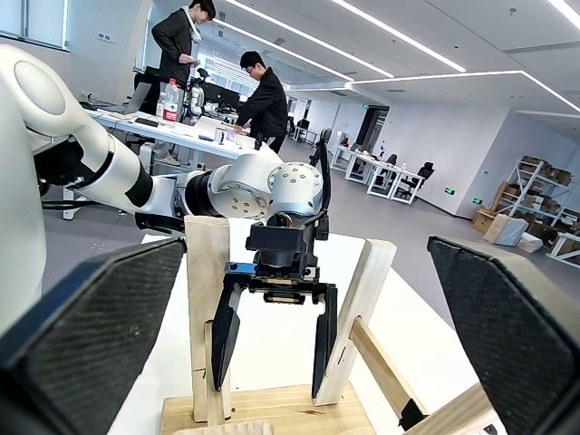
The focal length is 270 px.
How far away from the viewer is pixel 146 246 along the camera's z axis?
78 millimetres

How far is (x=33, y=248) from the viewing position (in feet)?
0.843

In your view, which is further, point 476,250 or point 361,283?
point 361,283

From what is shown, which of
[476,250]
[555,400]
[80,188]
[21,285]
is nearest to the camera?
[555,400]

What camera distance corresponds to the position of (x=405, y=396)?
259mm

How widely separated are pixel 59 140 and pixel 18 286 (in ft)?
0.472

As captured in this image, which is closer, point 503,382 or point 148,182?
point 503,382

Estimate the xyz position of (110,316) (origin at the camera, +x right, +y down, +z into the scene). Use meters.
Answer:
(-0.042, 0.019, 0.061)

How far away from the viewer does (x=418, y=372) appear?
50.1 centimetres

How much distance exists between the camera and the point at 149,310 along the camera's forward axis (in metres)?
0.077

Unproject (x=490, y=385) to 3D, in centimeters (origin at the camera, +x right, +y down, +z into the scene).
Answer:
(4.6, 3.8, 6.7)

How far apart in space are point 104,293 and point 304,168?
24.7cm

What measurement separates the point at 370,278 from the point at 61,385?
28.9 centimetres

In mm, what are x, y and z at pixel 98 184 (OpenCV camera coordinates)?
(-239, -54, 324)

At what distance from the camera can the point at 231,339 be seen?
0.225m

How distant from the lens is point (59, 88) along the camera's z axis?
260 millimetres

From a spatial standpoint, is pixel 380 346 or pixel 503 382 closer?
pixel 503 382

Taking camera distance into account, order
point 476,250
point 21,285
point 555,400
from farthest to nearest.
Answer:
point 21,285 > point 476,250 > point 555,400

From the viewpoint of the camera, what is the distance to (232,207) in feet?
1.106

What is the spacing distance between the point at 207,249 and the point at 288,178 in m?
0.106

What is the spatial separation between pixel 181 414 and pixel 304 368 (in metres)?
0.187

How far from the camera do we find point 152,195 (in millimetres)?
386

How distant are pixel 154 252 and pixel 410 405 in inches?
10.83
